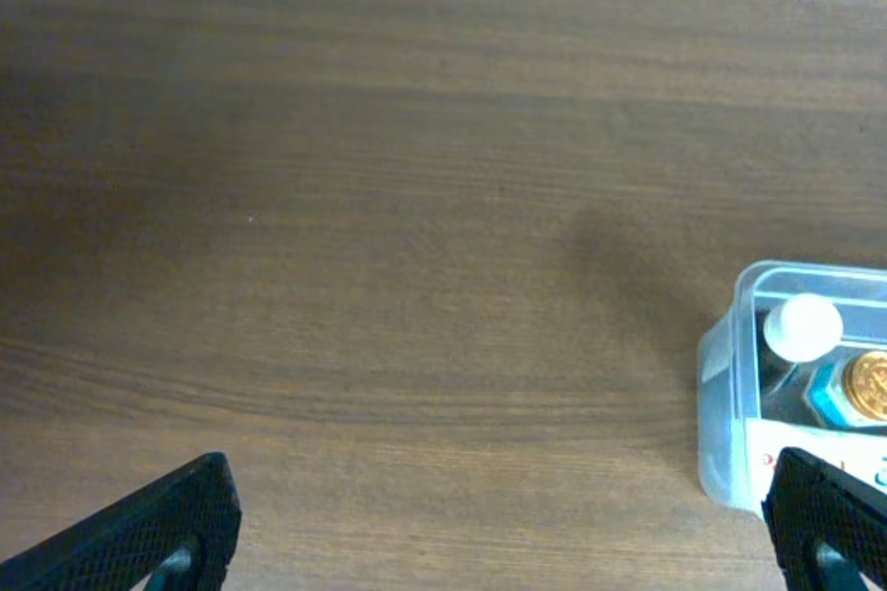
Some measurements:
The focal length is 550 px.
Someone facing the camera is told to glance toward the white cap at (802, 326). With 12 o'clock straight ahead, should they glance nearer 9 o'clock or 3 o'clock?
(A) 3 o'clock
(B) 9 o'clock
B
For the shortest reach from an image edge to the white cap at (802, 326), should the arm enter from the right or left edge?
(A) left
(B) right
B
